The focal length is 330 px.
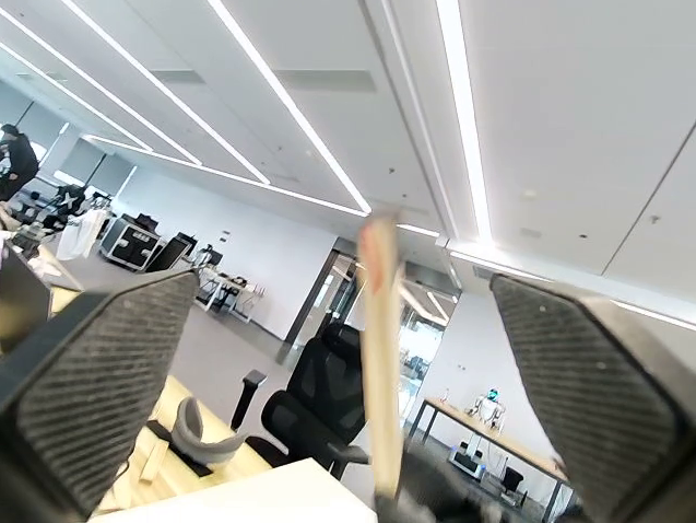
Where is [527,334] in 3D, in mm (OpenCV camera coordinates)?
(40, 16, 74)

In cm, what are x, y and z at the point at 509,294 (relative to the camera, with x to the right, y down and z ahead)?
(4.0, 0.8, 8.2)

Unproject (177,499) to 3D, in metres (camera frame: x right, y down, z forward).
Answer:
(-0.295, 0.412, 0.562)

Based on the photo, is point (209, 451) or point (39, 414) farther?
point (209, 451)

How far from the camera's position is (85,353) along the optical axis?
0.053m

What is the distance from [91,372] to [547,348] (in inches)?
3.28

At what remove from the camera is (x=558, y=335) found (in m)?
0.064

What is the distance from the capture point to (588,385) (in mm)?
56

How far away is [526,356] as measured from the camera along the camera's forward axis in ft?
0.241

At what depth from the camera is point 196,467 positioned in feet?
2.231

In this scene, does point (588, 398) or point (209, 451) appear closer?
point (588, 398)

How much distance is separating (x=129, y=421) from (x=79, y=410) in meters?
0.014

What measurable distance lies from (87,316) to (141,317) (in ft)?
0.041

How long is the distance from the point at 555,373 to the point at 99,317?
3.30 inches

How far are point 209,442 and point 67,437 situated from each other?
799 millimetres

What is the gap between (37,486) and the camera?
0.143ft

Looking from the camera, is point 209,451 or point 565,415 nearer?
point 565,415

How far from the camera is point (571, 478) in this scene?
60mm

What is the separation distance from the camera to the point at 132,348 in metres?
0.064

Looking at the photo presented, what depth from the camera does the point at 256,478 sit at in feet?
2.396
